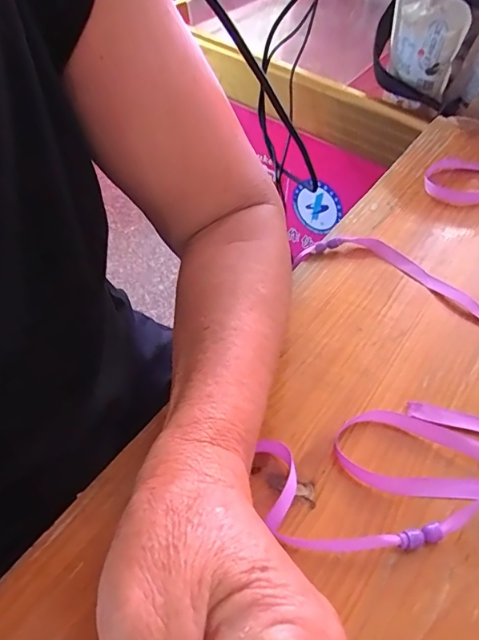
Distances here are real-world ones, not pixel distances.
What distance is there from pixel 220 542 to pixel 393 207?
1.143ft

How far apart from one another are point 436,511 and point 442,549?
20 millimetres

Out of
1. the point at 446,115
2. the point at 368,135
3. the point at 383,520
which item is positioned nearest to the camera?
the point at 383,520

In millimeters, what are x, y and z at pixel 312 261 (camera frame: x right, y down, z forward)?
(57, -44, 358)

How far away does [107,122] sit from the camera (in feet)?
0.81

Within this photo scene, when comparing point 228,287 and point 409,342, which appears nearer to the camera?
point 228,287

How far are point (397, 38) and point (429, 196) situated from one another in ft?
0.88

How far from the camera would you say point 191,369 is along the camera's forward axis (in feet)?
0.70

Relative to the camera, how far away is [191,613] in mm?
111

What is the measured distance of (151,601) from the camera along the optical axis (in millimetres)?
113

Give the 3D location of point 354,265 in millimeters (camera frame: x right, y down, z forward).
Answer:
(87, -41, 352)

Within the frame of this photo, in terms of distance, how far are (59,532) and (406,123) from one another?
0.54m

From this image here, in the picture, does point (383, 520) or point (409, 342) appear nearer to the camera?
point (383, 520)

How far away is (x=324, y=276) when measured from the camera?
344 mm

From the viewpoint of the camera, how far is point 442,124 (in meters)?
0.49

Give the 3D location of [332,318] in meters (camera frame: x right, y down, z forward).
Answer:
(0.063, -0.001, 0.314)

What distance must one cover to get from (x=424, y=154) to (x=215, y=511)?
17.17 inches

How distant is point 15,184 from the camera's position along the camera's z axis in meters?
0.21

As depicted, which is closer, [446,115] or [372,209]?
[372,209]

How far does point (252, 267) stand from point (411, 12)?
1.498 ft

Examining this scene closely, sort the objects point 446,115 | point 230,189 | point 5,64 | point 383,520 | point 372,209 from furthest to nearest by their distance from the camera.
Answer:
point 446,115
point 372,209
point 230,189
point 383,520
point 5,64

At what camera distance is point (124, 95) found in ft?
0.79

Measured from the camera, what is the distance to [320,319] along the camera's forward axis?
1.032ft
